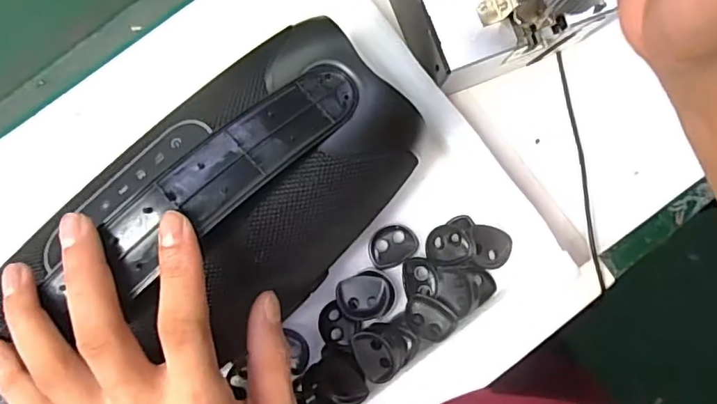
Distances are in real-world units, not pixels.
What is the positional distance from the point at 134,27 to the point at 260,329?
0.922 feet

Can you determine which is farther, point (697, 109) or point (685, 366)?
point (685, 366)

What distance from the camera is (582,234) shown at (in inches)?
16.22

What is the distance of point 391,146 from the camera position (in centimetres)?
30.7

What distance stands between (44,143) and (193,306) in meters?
0.277

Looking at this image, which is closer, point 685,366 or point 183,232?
point 183,232

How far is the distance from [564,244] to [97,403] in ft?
1.089

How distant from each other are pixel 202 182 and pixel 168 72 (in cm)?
22.0

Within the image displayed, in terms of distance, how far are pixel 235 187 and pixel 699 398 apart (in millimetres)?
521

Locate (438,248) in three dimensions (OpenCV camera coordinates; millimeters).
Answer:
(57, 33, 388)

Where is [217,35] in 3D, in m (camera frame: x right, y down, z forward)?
(-0.111, -0.131, 0.432)

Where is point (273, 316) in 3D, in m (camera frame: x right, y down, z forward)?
(-0.043, 0.058, 0.278)

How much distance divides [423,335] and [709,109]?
8.49 inches

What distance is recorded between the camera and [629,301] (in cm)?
57.2

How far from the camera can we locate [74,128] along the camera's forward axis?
1.398 ft

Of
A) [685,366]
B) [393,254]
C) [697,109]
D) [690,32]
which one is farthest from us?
[685,366]

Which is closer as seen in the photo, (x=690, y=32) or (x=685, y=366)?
(x=690, y=32)

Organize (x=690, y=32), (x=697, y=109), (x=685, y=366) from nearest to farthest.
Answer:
(x=690, y=32), (x=697, y=109), (x=685, y=366)

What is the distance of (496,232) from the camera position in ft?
1.292

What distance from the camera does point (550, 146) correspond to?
0.424 meters

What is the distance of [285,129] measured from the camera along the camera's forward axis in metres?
0.267

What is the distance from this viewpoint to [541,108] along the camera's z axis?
42.9 cm

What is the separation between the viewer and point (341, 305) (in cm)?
38.0
